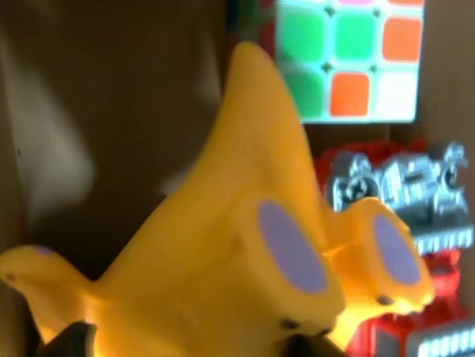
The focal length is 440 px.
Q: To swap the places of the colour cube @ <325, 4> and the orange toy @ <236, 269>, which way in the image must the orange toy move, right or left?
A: Right.
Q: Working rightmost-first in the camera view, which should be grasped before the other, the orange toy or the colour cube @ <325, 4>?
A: The colour cube.
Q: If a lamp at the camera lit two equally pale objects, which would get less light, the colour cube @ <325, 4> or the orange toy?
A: The colour cube.
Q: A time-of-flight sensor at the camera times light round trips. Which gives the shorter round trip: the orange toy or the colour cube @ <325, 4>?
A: The orange toy.
